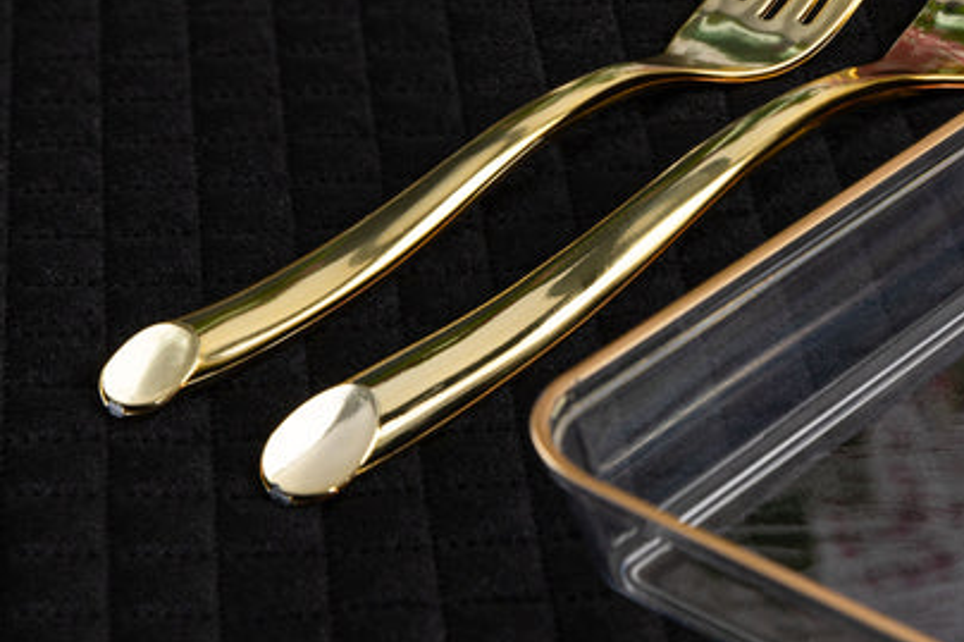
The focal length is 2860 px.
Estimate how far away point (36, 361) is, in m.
0.386
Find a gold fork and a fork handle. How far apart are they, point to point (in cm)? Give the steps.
Gold fork: at (647, 223), depth ~ 39.3 cm
Fork handle: at (530, 304), depth ~ 37.9 cm
Offset in the image plane ~ 1.8 cm
Depth offset = 39.3 - 37.9 = 1.4 cm
Total distance = sqrt(offset in the image plane**2 + depth offset**2) = sqrt(1.8**2 + 1.4**2) = 2.3 cm
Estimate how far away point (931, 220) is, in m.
0.370
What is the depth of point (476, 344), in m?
0.374
